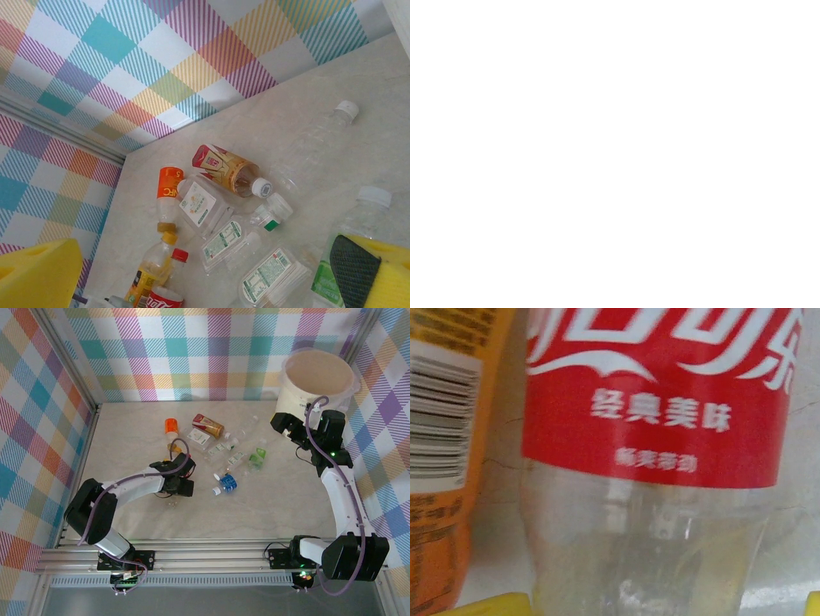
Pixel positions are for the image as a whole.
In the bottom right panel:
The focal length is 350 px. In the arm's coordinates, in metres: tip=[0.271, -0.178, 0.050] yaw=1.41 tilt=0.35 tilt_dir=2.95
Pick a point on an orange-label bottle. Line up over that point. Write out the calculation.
Orange-label bottle: pixel (434, 443)
Spot straight below the gripper: (666, 568)
Error right in the image ≈ -0.053 m
Error up in the image ≈ 0.045 m
Image right, in the arm's axes = (cos(yaw), sin(yaw)) = (cos(1.41), sin(1.41)) = (0.160, 0.987)
Image up, in the arm's axes = (-sin(yaw), cos(yaw)) = (-0.987, 0.160)
Move = error right × image right + error up × image up = -0.053 × (0.160, 0.987) + 0.045 × (-0.987, 0.160) = (-0.053, -0.045) m
Goal = tip + move = (0.271, -0.178) + (-0.053, -0.045) = (0.218, -0.223) m
Length of the move = √((-0.053)² + (-0.045)²) = 0.070 m
Lined up already (within 0.02 m)? 0.070 ≥ 0.02, so no
